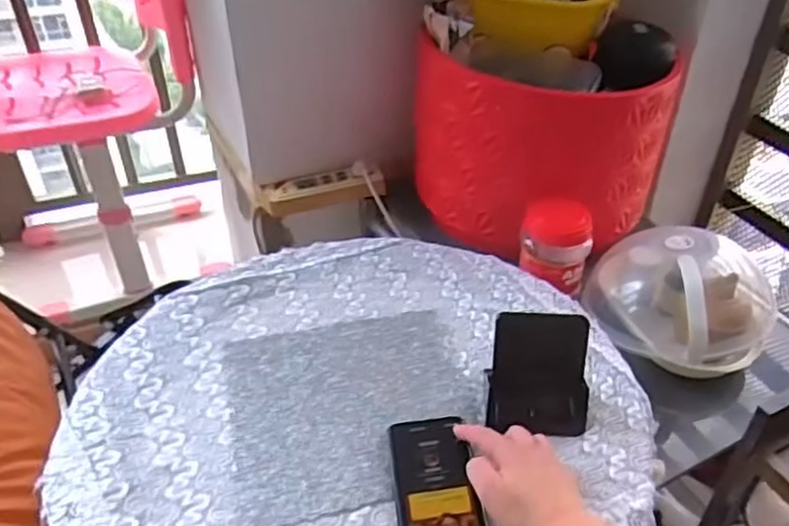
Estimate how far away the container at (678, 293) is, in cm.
93.2
